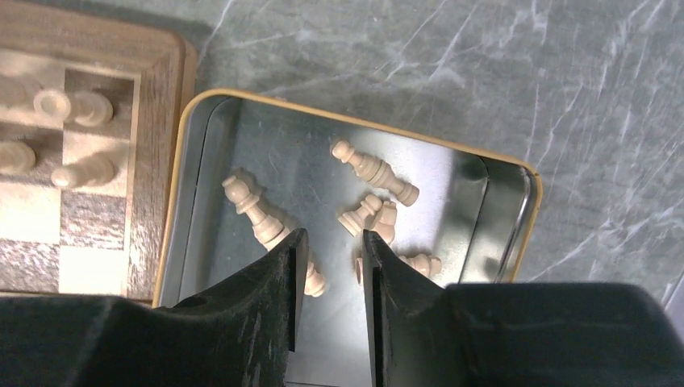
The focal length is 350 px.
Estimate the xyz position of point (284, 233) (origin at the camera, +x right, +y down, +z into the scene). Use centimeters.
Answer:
(-3.8, 2.5, 20.7)

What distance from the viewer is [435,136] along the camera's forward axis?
0.23m

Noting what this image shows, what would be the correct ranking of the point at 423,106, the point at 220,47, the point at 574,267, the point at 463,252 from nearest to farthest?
the point at 220,47 → the point at 423,106 → the point at 463,252 → the point at 574,267

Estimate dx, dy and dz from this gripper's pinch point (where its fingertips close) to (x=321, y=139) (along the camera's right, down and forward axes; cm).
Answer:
(-1.1, -5.1, 6.4)

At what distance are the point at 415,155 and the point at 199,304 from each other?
17.6cm

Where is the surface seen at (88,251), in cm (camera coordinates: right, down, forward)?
(-13.8, 3.2, 18.4)

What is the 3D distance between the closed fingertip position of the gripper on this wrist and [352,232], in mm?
64

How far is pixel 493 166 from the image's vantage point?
221 mm

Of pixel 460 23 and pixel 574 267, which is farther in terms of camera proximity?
pixel 574 267

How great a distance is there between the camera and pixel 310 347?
0.24m

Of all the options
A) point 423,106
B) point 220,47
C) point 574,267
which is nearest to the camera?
point 220,47

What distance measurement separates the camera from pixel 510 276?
0.628 feet

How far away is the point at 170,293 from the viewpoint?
0.616ft

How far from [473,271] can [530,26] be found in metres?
0.16

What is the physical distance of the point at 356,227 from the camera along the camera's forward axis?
212 millimetres

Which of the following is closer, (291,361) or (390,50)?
(390,50)

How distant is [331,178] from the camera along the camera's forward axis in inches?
8.65

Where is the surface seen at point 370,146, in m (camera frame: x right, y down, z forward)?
(0.014, -0.028, 0.218)

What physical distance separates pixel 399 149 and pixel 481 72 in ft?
0.24

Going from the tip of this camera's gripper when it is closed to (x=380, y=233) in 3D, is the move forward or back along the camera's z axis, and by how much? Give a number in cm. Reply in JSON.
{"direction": "forward", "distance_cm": 6.6}

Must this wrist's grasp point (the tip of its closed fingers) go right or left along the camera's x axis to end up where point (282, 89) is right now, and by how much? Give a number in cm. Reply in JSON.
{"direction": "left", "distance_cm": 3.3}

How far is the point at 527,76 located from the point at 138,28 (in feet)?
0.75

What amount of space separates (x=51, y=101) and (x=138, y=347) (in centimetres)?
15.4

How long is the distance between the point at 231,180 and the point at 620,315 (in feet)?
0.63

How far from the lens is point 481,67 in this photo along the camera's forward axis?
0.732 feet

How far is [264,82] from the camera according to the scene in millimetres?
205

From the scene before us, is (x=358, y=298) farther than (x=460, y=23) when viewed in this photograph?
Yes
